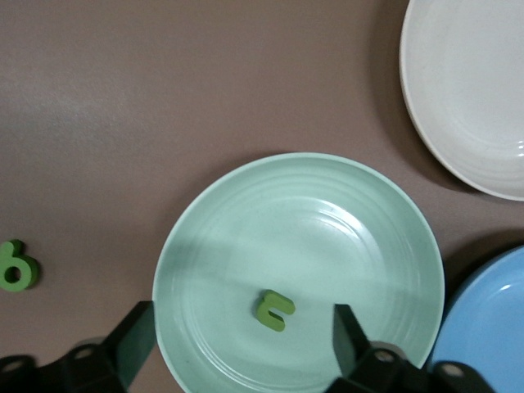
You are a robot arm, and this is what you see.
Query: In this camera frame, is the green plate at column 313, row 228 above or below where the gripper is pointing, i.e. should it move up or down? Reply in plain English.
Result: Go up.
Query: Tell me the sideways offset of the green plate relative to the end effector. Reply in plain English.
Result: Estimate: 4.6 centimetres to the right.
